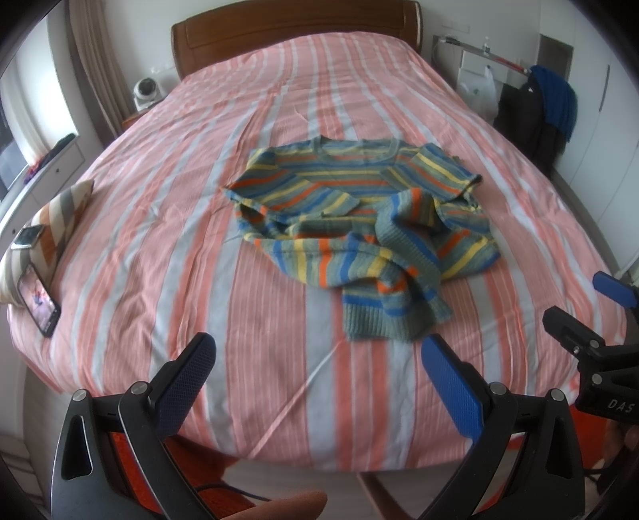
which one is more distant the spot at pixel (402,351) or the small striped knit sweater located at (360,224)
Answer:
Checking the spot at pixel (402,351) against the small striped knit sweater located at (360,224), the farther from the camera turns out to be the small striped knit sweater located at (360,224).
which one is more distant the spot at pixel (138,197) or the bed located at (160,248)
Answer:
Checking the spot at pixel (138,197) against the bed located at (160,248), the farther from the camera turns out to be the spot at pixel (138,197).
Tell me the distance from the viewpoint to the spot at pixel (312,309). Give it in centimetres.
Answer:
The estimated depth of the spot at pixel (312,309) from the camera is 24.8 cm.
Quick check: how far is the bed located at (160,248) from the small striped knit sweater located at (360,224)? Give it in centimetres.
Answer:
The small striped knit sweater located at (360,224) lies at a distance from the bed located at (160,248) of about 28.2 cm.
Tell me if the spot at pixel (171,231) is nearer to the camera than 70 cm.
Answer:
yes
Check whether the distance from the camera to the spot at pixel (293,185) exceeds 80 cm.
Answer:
no
